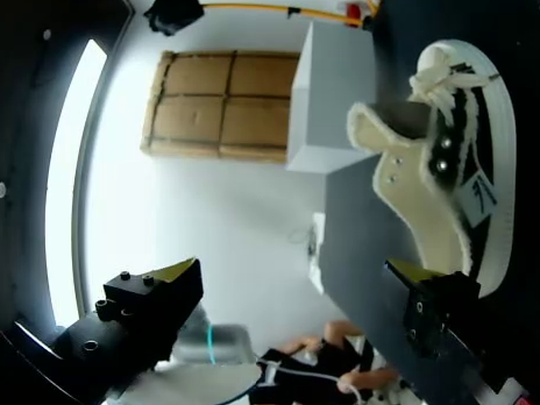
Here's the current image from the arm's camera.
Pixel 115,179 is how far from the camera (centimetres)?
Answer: 161 centimetres
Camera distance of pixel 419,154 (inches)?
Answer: 8 inches
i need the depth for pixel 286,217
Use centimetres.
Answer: 164 centimetres
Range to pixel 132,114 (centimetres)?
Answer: 163 centimetres
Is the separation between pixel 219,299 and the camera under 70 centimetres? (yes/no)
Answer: no
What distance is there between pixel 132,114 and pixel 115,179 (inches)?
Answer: 20 inches
